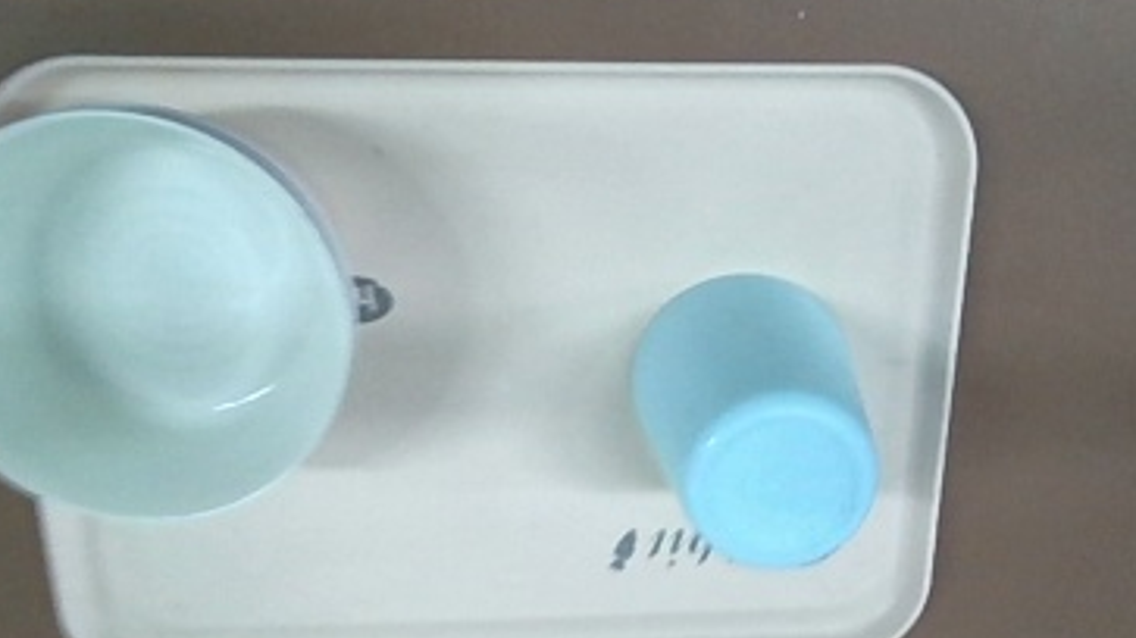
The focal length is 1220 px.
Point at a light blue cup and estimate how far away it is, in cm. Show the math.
Position in the image: (746, 398)
Endpoints: (656, 449), (859, 396)
Apparent size = sqrt((859 - 656)^2 + (449 - 396)^2) = 210 px
Real size ≈ 6.0 cm
Distance = focal length * real size / apparent size = 1220 * 6.0 / 210 = 34.9 cm
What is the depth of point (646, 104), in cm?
37.8
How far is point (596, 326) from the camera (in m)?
0.403
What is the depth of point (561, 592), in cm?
43.8
